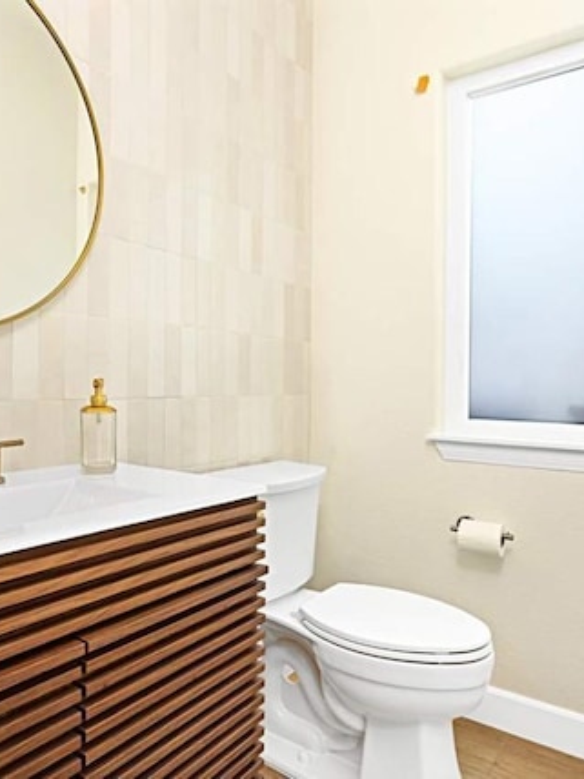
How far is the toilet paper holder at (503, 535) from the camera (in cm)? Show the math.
Endpoints: (450, 525), (514, 540)
Physical size ≈ 20.6 cm
Size in the image = √((514 − 450)² + (540 − 525)²) = 66 px
Focal length ≈ 630 px
Distance from the camera = focal length × physical size ÷ size in the image = 630 × 20.6 ÷ 66 = 196.6 cm
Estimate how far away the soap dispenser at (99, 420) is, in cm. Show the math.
Endpoints: (98, 377), (99, 473)
Physical size ≈ 21.2 cm
Size in the image = √((99 − 98)² + (473 − 377)²) = 96 px
Distance from the camera = focal length × physical size ÷ size in the image = 630 × 21.2 ÷ 96 = 139.1 cm
